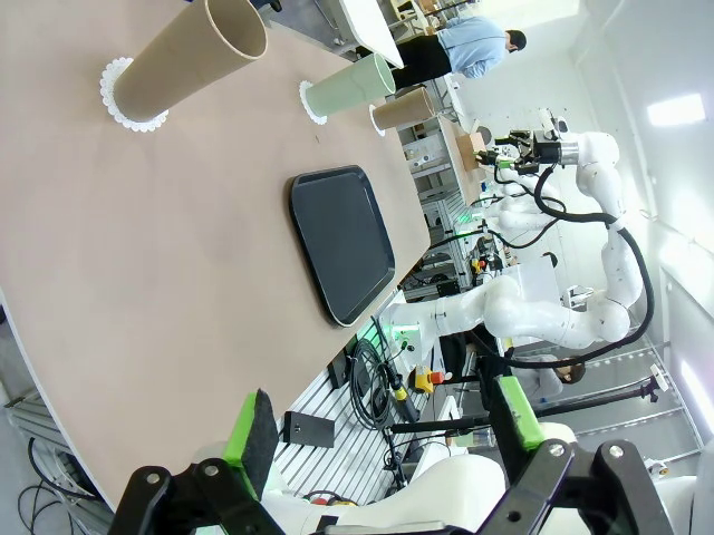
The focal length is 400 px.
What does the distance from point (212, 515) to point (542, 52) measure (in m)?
5.15

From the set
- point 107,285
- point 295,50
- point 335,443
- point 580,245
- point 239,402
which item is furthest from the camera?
point 580,245

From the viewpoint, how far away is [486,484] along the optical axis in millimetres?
415

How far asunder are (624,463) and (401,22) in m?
4.05

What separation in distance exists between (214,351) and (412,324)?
818 millimetres

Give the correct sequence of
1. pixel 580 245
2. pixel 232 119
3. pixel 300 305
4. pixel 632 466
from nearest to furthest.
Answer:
1. pixel 632 466
2. pixel 232 119
3. pixel 300 305
4. pixel 580 245

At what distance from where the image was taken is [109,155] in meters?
0.33

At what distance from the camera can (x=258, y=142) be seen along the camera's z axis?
0.57 m

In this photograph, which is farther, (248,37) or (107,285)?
(248,37)

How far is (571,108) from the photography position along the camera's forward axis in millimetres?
4298

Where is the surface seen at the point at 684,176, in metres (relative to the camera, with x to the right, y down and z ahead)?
(2.621, -0.758, 2.427)

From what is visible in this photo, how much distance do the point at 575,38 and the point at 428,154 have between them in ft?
8.65

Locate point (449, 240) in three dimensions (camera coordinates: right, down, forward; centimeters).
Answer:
(55.8, -19.0, 247.3)

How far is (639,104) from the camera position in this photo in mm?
2773

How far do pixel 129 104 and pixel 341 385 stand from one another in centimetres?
72.8

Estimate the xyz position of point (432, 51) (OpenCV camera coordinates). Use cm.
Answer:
(50.8, -153.8, 251.2)

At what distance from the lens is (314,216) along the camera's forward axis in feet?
2.16

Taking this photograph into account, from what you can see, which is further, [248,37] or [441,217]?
[441,217]

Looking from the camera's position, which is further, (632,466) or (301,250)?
(301,250)

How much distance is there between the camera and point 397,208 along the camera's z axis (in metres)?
1.07

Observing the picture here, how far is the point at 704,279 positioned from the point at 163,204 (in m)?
3.69

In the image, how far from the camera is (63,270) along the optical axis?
0.896ft

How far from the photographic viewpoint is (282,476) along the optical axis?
0.65m
